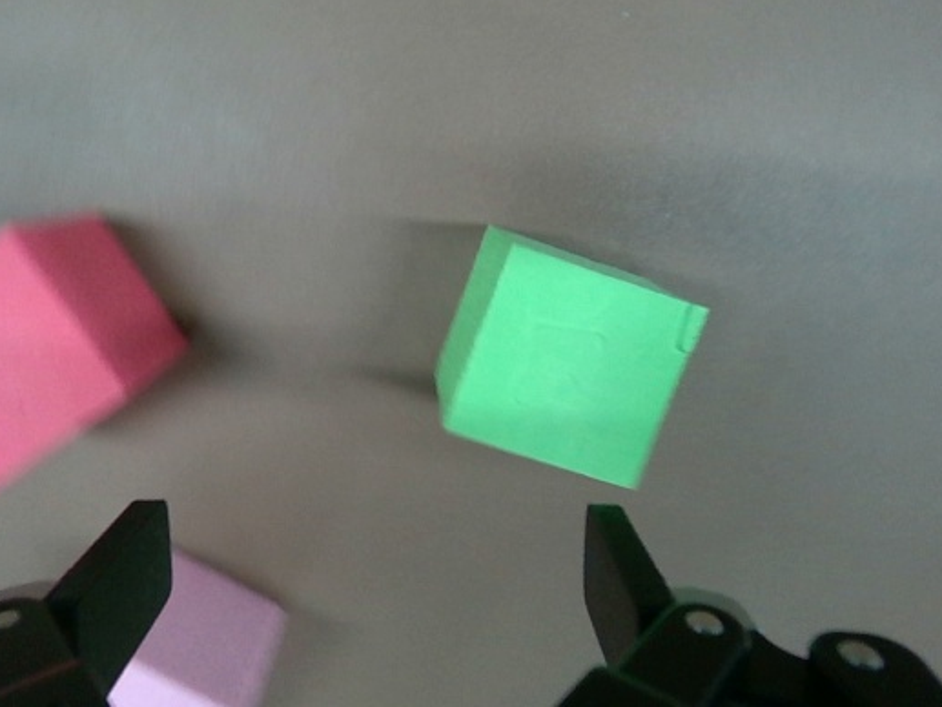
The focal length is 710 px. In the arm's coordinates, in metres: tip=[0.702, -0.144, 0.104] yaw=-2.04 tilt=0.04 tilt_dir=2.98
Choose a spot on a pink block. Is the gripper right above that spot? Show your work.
Pink block: at (199, 642)
Spot straight below the gripper: (391, 403)
Offset right in the picture ≈ -0.068 m
Offset up in the picture ≈ -0.075 m
Picture right, in the arm's axes = (cos(yaw), sin(yaw)) = (cos(-2.04), sin(-2.04)) = (-0.452, -0.892)
Picture up, in the arm's axes = (-sin(yaw), cos(yaw)) = (0.892, -0.452)
Move = offset right · picture right + offset up · picture up = -0.068 · (-0.452, -0.892) + (-0.075) · (0.892, -0.452) = (-0.036, 0.095) m
Target = tip + move = (0.702, -0.144) + (-0.036, 0.095) = (0.666, -0.049) m
Distance to move = √((-0.036)² + 0.095²) = 0.102 m
Lined up (within 0.02 m)? 0.102 ≥ 0.02, so no
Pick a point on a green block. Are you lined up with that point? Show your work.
Green block: at (571, 358)
Spot straight below the gripper: (391, 403)
Offset right in the picture ≈ 0.056 m
Offset up in the picture ≈ 0.032 m
Picture right, in the arm's axes = (cos(yaw), sin(yaw)) = (cos(-2.04), sin(-2.04)) = (-0.452, -0.892)
Picture up, in the arm's axes = (-sin(yaw), cos(yaw)) = (0.892, -0.452)
Move = offset right · picture right + offset up · picture up = 0.056 · (-0.452, -0.892) + 0.032 · (0.892, -0.452) = (0.003, -0.064) m
Target = tip + move = (0.702, -0.144) + (0.003, -0.064) = (0.705, -0.208) m
Distance to move = √(0.003² + (-0.064)²) = 0.064 m
Lined up (within 0.02 m)? 0.064 ≥ 0.02, so no
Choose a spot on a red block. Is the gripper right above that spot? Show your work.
Red block: at (17, 348)
Spot straight below the gripper: (391, 403)
Offset right in the picture ≈ -0.108 m
Offset up in the picture ≈ 0.037 m
Picture right, in the arm's axes = (cos(yaw), sin(yaw)) = (cos(-2.04), sin(-2.04)) = (-0.452, -0.892)
Picture up, in the arm's axes = (-sin(yaw), cos(yaw)) = (0.892, -0.452)
Move = offset right · picture right + offset up · picture up = -0.108 · (-0.452, -0.892) + 0.037 · (0.892, -0.452) = (0.082, 0.080) m
Target = tip + move = (0.702, -0.144) + (0.082, 0.080) = (0.784, -0.064) m
Distance to move = √(0.082² + 0.080²) = 0.115 m
Lined up (within 0.02 m)? 0.115 ≥ 0.02, so no
